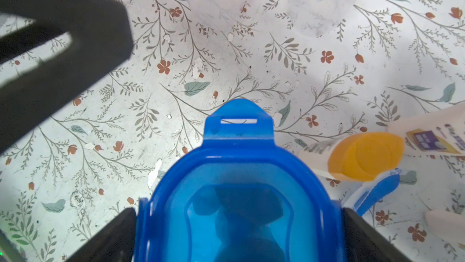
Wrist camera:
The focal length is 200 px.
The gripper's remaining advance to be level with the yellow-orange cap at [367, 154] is 3.1 centimetres.
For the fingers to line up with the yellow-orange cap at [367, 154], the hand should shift 7.3 centimetres right.
